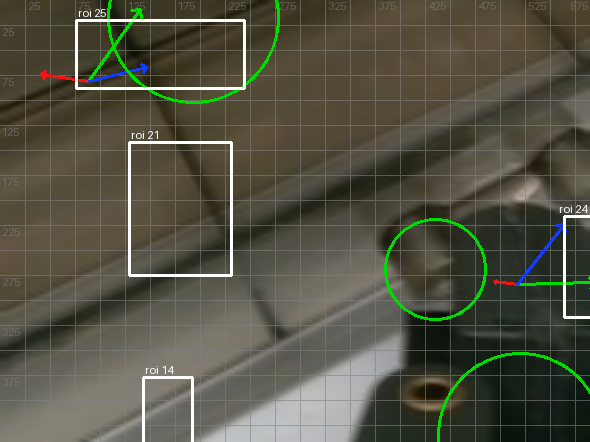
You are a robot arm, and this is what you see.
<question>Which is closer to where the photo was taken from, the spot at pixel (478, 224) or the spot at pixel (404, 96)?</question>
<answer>spot at pixel (478, 224)</answer>
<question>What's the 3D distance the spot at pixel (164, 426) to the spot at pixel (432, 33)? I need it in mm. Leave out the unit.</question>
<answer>87</answer>
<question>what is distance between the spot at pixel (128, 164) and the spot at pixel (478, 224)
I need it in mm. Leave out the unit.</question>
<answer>78</answer>
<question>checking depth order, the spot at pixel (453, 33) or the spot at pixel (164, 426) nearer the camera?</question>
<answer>spot at pixel (164, 426)</answer>
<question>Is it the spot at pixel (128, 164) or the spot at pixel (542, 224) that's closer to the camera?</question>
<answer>spot at pixel (542, 224)</answer>
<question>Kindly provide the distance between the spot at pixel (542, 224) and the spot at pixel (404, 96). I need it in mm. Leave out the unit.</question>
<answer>59</answer>
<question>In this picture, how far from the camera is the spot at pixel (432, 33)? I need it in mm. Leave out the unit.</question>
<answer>149</answer>
